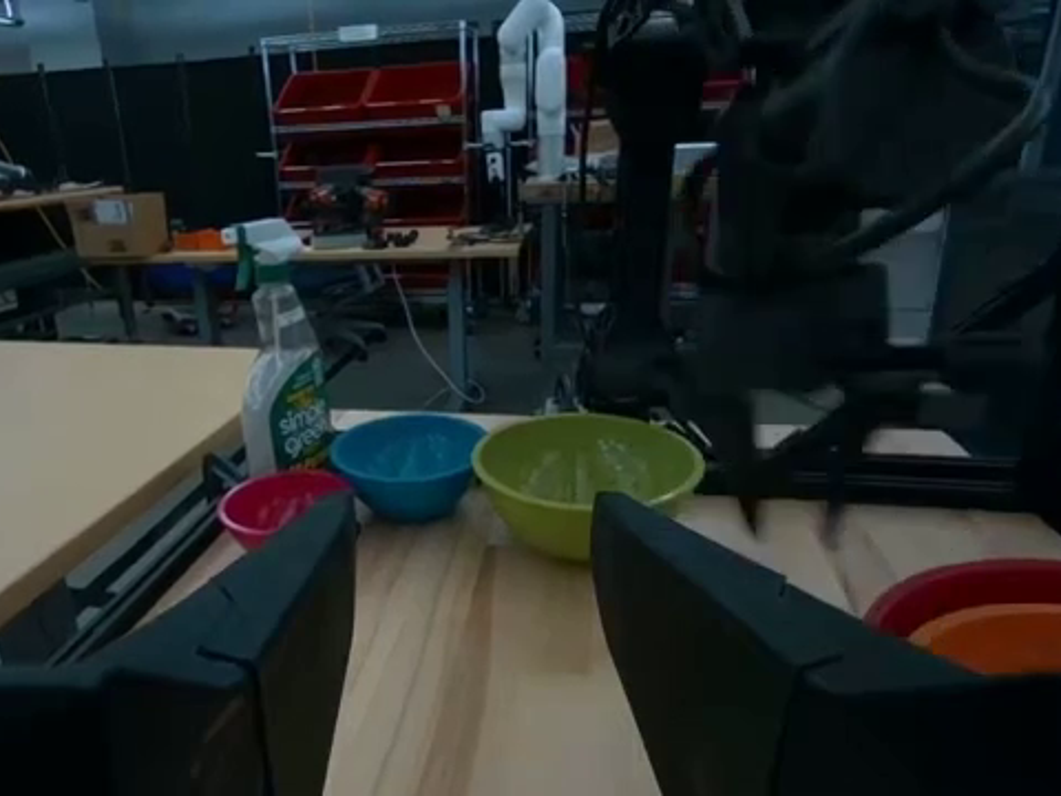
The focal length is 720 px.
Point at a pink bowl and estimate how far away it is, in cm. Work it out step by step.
Position in the image: (270, 498)
Opposite edges: (229, 528), (316, 471)
Size in pixels = √((316 − 229)² + (528 − 471)²) = 104 px
Physical size ≈ 9.5 cm
Distance from the camera = focal length × physical size ÷ size in pixels = 720 × 9.5 ÷ 104 = 65.8 cm
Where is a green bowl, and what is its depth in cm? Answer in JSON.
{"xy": [564, 456], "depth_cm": 71.0}
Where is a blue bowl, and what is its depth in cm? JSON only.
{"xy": [403, 456], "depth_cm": 74.8}
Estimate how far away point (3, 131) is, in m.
4.832
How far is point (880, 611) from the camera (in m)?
0.365
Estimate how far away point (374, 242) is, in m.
3.005
